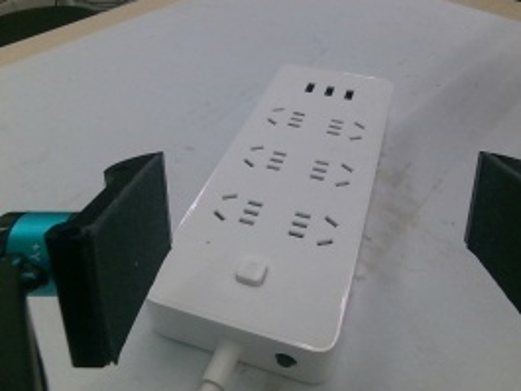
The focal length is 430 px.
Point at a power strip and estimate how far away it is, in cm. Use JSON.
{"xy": [297, 205], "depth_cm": 21.9}
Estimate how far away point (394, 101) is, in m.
0.35
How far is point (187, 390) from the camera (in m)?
0.18
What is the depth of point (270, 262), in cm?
19.3
